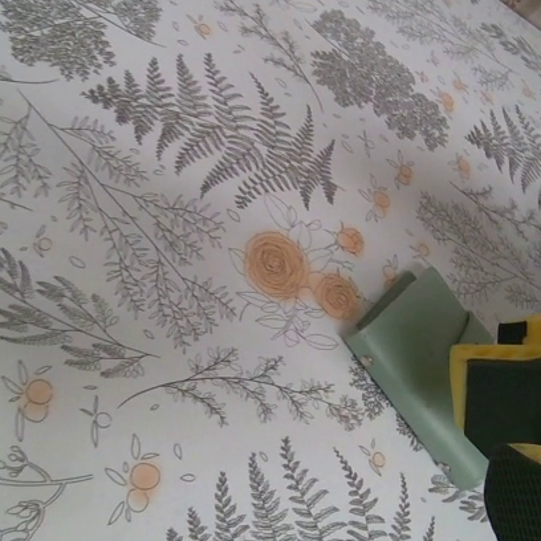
Estimate how far the pale green card holder at (403,340) sits to the left or right of the gripper tips.
1: left 95 mm
2: right 95 mm
2
Checking: how far is the pale green card holder at (403,340) from my camera right now?
1: 399 mm
2: 809 mm
3: 568 mm
4: 280 mm
4
